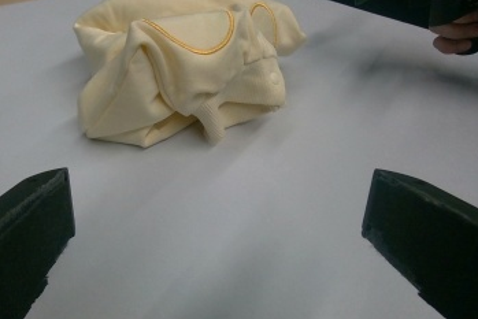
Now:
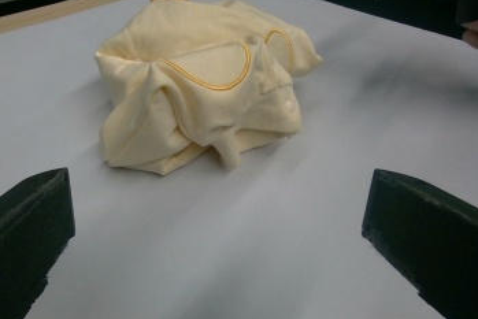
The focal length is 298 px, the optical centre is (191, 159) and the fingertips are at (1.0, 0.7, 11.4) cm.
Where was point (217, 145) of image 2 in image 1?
[200, 116]
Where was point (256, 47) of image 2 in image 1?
[240, 13]
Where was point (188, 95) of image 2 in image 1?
[170, 57]
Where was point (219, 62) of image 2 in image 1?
[202, 26]
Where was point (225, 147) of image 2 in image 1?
[208, 117]
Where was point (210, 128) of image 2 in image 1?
[192, 93]
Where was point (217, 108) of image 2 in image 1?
[199, 73]
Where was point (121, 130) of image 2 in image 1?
[99, 97]
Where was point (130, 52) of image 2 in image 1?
[111, 24]
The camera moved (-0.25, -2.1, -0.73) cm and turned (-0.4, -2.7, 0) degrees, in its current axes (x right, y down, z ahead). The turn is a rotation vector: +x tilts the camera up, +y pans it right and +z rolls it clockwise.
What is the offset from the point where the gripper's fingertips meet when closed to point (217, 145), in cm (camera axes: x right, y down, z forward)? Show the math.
Same point in image 1: (200, 116)
Lens distortion: small
With the camera's turn undone = (200, 116) rotated by (0.4, 2.7, 0) degrees = (214, 114)
Parallax in y = 114 - 145 = -31 px
Pixels from centre = 114 - 159 = -45 px
Depth = (focal length * move down - pixels from centre * move ahead) / parallax = (298 * (-2.1) - (-45) * (-0.73)) / (-31) = (-625.8 - 32.85) / (-31) = -658.65 / (-31) = 21.2 cm
Right of the camera = (x - centre x) * depth / focal length = (217 - 191) * 21.2 / 298 = 1.8 cm
Down from the camera = (y - centre y) * depth / focal length = (145 - 159) * 21.2 / 298 = -1.0 cm
From the fingertips = (right, down, depth) - fingertips = (1.8, -1.0, 21.2) - (1.0, 0.7, 11.4) = (0.8, -1.7, 9.8) cm
If I closed now, would that point be between the fingertips? no
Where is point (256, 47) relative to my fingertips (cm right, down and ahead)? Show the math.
Same point in image 1: (240, 13)
Lens distortion: small
With the camera's turn undone = (240, 13) rotated by (0.4, 2.7, 0) degrees = (255, 9)
Parallax in y = 9 - 47 = -38 px
Pixels from centre = 9 - 159 = -150 px
Depth = (focal length * move down - pixels from centre * move ahead) / parallax = (298 * (-2.1) - (-150) * (-0.73)) / (-38) = (-625.8 - 109.5) / (-38) = -735.3 / (-38) = 19.3 cm
Right of the camera = (x - centre x) * depth / focal length = (256 - 191) * 19.3 / 298 = 4.2 cm
Down from the camera = (y - centre y) * depth / focal length = (47 - 159) * 19.3 / 298 = -7.3 cm
From the fingertips = (right, down, depth) - fingertips = (4.2, -7.3, 19.3) - (1.0, 0.7, 11.4) = (3.2, -8.0, 7.9) cm
If I closed now, would that point be between the fingertips? no
